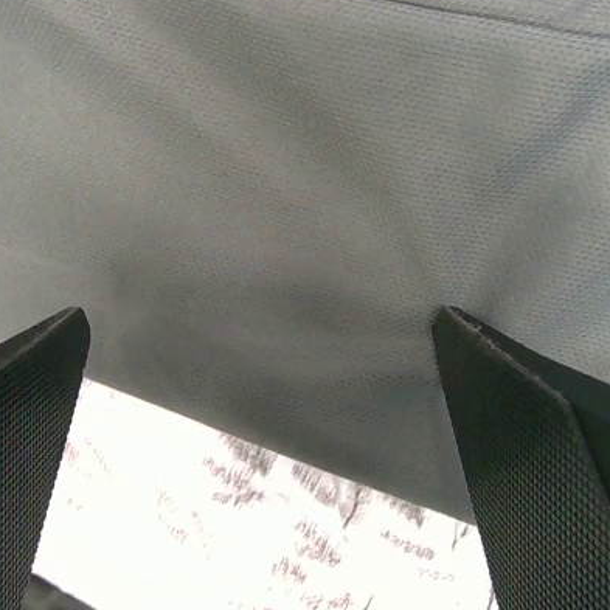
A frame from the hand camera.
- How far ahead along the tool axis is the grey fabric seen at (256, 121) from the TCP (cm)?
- 3.6 centimetres
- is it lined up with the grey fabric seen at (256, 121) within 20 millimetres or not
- no
